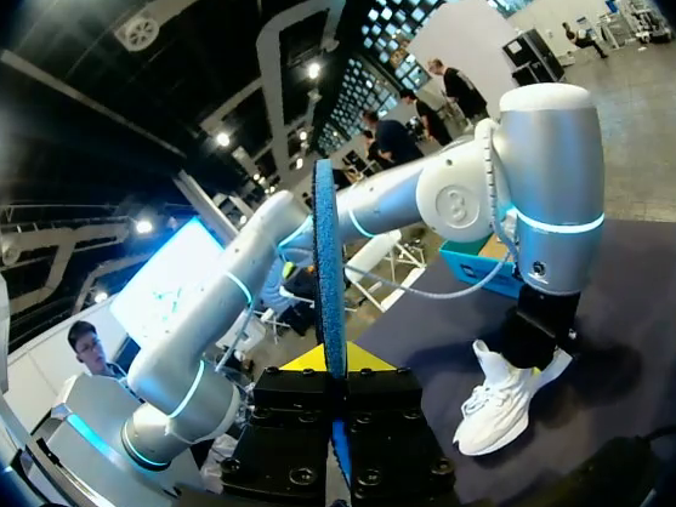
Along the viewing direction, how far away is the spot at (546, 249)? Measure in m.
Approx. 0.170 meters
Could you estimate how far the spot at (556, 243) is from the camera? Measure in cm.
Approx. 15.7 centimeters
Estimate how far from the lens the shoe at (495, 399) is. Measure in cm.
Approx. 28.6 centimeters
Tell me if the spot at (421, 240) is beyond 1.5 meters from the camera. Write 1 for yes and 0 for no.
1
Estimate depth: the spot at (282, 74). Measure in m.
Approx. 4.917 meters
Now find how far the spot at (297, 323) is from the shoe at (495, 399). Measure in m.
Approx. 3.393 meters
